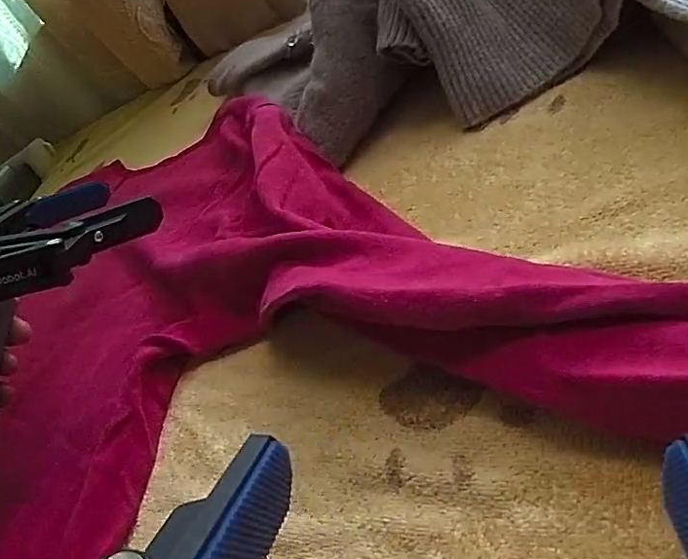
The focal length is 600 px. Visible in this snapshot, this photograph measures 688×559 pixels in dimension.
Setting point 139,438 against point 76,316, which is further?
point 76,316

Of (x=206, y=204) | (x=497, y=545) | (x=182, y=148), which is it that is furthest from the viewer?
(x=182, y=148)

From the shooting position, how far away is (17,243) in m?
0.26

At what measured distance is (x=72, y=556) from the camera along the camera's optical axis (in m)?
0.24

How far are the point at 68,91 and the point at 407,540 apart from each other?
78.2 centimetres

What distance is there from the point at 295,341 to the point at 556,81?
0.583 feet

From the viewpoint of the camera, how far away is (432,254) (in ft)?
0.68

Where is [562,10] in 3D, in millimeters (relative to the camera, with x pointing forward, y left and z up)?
(263, -103, 136)

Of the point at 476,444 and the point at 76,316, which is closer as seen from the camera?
the point at 476,444

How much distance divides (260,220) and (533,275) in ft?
0.55

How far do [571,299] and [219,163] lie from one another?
0.31 metres

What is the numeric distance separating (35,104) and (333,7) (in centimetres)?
64.2

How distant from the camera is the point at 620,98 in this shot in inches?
9.57

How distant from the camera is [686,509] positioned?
0.09 m

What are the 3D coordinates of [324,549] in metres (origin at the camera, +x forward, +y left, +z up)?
(0.186, 0.010, -0.089)

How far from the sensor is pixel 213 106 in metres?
0.51

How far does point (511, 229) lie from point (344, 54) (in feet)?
0.48

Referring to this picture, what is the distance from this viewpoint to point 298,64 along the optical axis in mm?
390

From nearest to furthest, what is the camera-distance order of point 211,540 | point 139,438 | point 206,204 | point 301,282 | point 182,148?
1. point 211,540
2. point 301,282
3. point 139,438
4. point 206,204
5. point 182,148

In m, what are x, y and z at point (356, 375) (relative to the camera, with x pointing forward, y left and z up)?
(0.225, -0.004, -0.036)

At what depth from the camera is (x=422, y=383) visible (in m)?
0.21

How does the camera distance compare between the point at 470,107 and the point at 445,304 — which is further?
the point at 470,107

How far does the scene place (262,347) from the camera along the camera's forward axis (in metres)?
0.27
